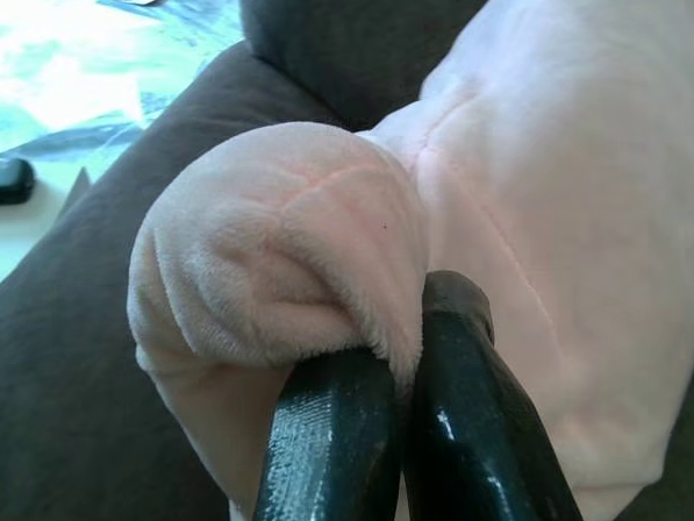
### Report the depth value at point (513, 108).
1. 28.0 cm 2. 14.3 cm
2

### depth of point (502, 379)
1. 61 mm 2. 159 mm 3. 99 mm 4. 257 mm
1

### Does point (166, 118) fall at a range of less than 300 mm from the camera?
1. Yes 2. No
2

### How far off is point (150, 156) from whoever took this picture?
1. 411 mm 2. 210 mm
1

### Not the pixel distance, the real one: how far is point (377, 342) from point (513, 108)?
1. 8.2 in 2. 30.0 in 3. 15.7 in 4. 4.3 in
4

